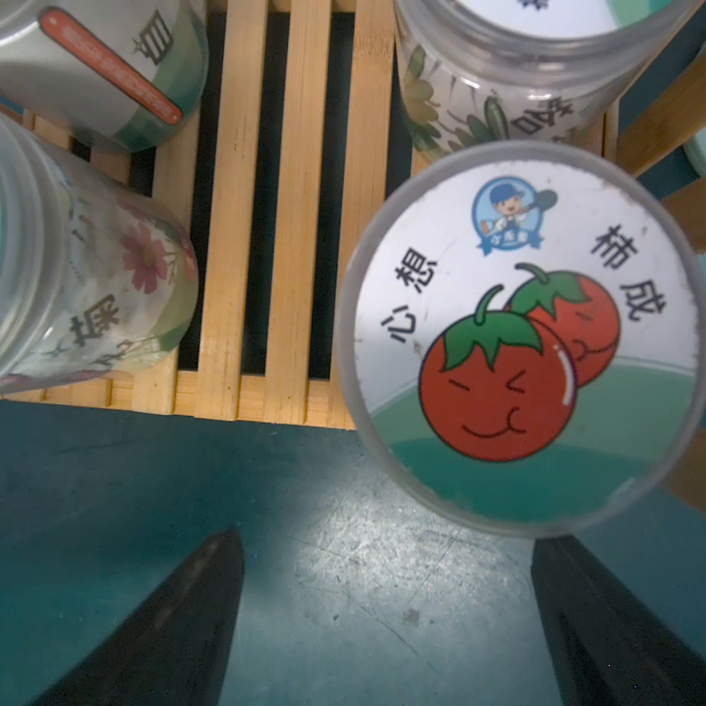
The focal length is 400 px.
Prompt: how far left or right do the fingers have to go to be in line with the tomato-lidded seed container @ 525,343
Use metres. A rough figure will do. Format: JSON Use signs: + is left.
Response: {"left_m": -0.03}

